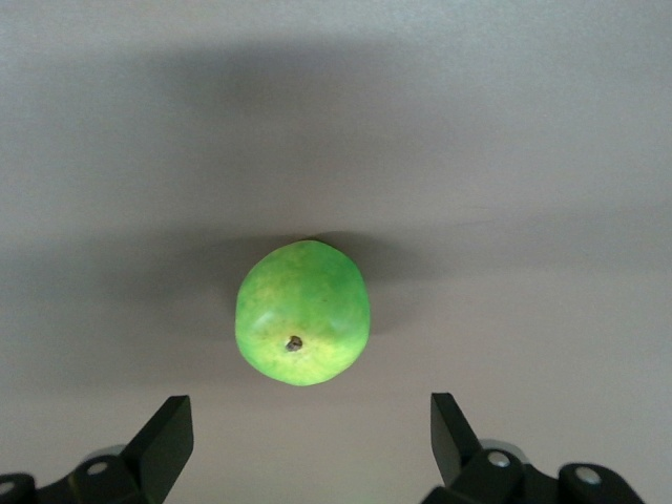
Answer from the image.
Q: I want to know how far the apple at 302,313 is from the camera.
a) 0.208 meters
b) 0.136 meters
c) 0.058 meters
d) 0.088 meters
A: a) 0.208 meters
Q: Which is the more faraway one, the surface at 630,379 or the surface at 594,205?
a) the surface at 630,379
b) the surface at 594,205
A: a) the surface at 630,379
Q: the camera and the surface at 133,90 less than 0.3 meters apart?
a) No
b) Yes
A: b) Yes
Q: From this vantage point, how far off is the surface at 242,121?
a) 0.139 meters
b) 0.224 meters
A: b) 0.224 meters
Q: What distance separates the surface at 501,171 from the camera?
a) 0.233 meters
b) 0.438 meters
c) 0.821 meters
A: a) 0.233 meters
